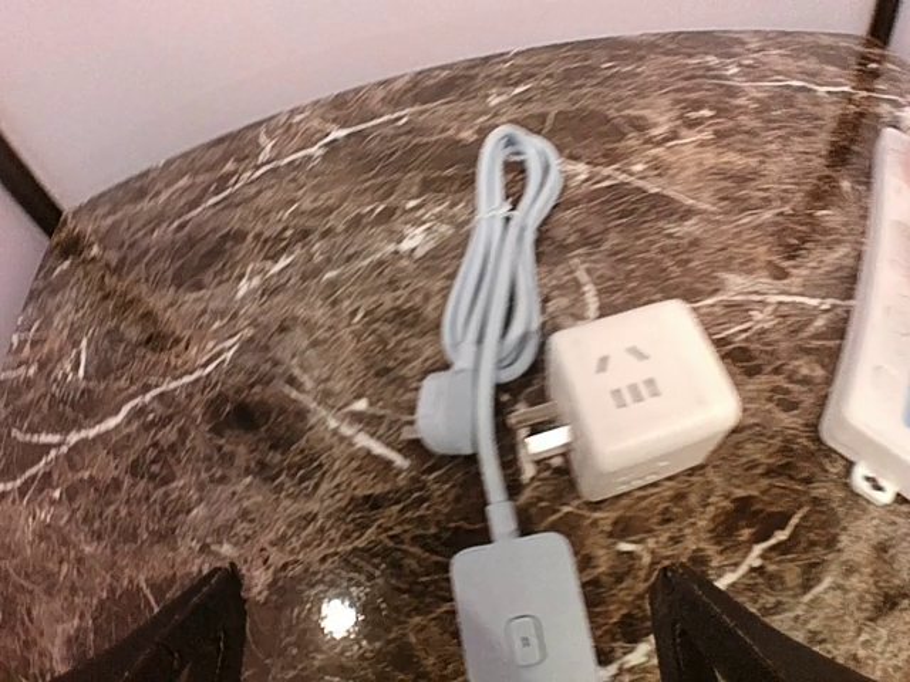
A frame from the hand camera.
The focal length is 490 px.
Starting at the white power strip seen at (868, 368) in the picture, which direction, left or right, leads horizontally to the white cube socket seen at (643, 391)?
left
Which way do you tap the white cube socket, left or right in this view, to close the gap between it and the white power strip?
right
